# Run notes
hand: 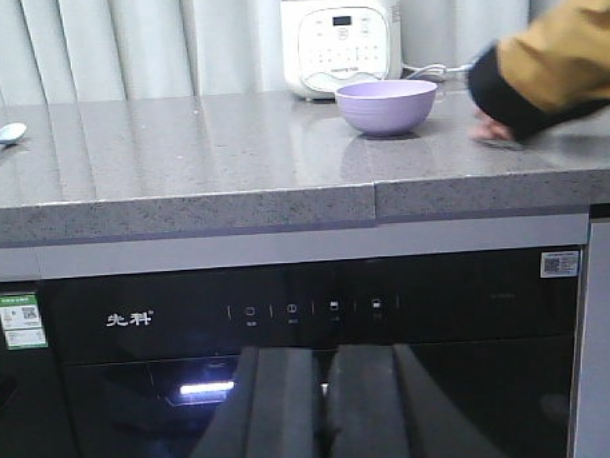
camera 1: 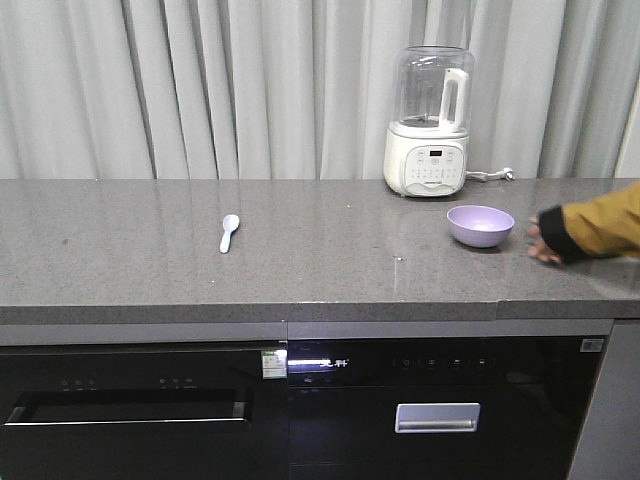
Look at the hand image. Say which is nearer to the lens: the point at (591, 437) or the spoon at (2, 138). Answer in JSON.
{"estimate": "point at (591, 437)"}
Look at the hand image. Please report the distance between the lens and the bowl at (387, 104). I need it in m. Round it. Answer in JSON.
{"estimate_m": 0.81}
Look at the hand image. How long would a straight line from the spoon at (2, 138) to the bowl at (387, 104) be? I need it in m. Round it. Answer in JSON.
{"estimate_m": 0.55}
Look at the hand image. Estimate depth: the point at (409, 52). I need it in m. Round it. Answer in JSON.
{"estimate_m": 1.26}
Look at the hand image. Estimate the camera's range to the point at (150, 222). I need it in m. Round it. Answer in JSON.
{"estimate_m": 0.70}
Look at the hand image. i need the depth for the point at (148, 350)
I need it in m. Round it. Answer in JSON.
{"estimate_m": 0.77}
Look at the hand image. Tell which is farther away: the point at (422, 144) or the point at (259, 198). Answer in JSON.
{"estimate": "point at (422, 144)"}
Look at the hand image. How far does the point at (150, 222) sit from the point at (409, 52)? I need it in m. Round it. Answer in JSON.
{"estimate_m": 0.74}
